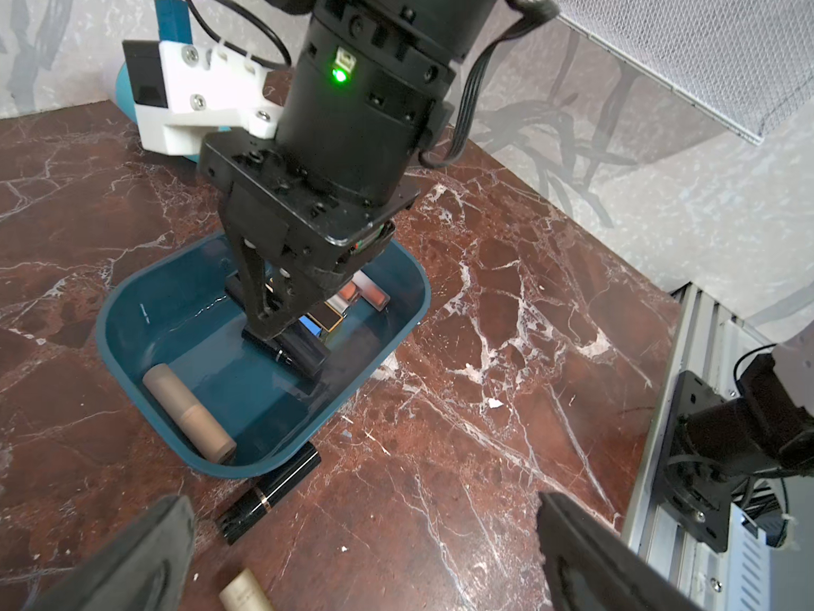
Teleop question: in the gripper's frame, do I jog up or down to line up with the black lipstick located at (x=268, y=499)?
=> down
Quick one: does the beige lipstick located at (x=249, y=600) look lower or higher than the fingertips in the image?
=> lower
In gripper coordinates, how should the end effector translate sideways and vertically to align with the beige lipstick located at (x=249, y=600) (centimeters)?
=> 6.8 left / 15.5 down
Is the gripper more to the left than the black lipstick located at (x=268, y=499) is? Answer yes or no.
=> no
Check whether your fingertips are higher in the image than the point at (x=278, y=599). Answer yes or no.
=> yes
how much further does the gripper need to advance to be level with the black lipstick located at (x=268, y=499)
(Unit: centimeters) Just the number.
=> 10.3
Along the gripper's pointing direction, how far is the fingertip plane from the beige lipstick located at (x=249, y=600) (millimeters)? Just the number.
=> 56
